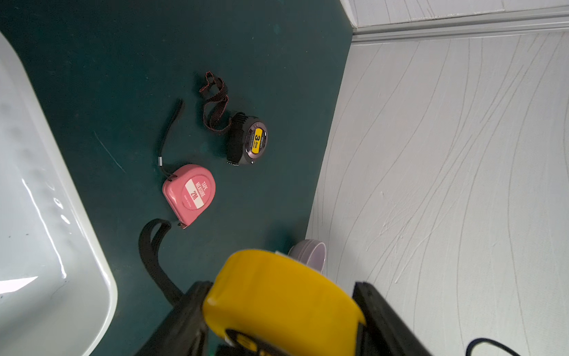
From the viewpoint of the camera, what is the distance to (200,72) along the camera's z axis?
0.863 feet

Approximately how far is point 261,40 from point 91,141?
0.797 ft

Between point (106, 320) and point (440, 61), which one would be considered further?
point (440, 61)

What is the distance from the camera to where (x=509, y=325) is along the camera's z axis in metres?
0.464

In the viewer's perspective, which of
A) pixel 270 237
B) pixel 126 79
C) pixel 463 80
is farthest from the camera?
pixel 463 80

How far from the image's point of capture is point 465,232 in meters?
0.495

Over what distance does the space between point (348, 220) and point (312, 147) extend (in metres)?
0.208

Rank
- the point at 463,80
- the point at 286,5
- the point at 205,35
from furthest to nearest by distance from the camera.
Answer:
the point at 463,80, the point at 286,5, the point at 205,35

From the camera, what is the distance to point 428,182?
0.526 m

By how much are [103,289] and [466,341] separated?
649 mm

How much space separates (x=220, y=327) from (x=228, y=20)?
0.306 meters

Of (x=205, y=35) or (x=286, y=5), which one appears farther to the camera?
(x=286, y=5)

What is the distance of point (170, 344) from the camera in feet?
0.218

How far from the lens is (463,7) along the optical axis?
0.472 metres

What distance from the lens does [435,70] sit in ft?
1.718

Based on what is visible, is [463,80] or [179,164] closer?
[179,164]

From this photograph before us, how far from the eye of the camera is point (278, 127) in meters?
0.403

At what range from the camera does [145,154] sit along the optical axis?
0.236 meters

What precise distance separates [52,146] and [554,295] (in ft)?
2.416

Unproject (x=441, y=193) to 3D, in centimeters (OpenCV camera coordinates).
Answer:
(34.9, 3.1, 51.5)

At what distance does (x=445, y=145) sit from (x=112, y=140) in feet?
1.973

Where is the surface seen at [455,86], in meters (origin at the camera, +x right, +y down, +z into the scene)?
(0.382, -0.192, 0.508)

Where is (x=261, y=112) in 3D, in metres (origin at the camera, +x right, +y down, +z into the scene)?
(-0.036, -0.098, 0.360)
